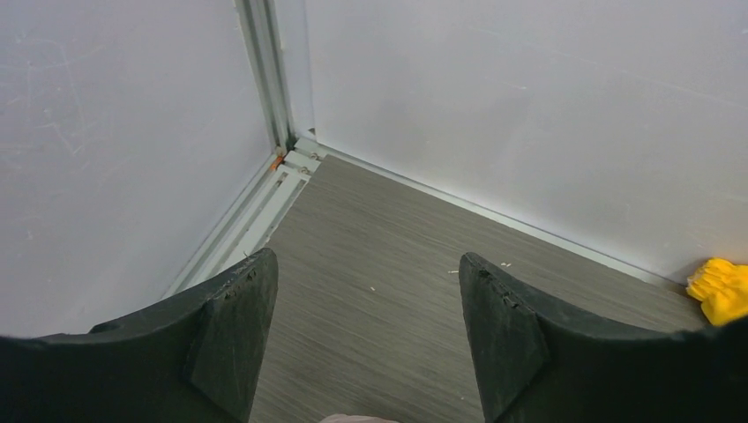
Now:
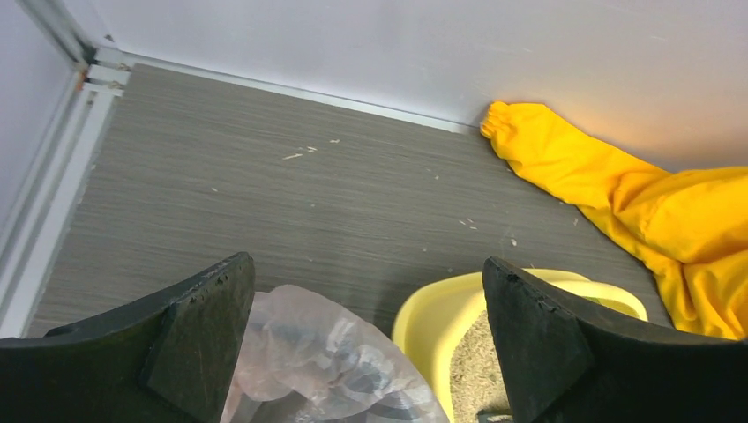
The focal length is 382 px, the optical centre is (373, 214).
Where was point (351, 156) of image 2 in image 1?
hidden
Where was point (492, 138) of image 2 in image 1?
[706, 301]
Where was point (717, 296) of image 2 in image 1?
out of view
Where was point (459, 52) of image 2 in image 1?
[684, 195]
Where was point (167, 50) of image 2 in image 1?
[357, 148]
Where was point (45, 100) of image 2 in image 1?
[246, 173]
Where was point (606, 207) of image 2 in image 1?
out of view
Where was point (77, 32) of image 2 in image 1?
[289, 122]
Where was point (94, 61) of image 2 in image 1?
[293, 148]
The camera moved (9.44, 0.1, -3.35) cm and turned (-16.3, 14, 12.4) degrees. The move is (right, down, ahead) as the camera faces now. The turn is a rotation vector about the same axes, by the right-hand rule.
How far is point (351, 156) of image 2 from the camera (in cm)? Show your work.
In image 1: hidden, so can't triangulate
Estimated depth ≈ 52.9 cm
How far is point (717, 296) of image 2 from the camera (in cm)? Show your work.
In image 1: out of view, so can't triangulate
Estimated depth ≈ 50.5 cm
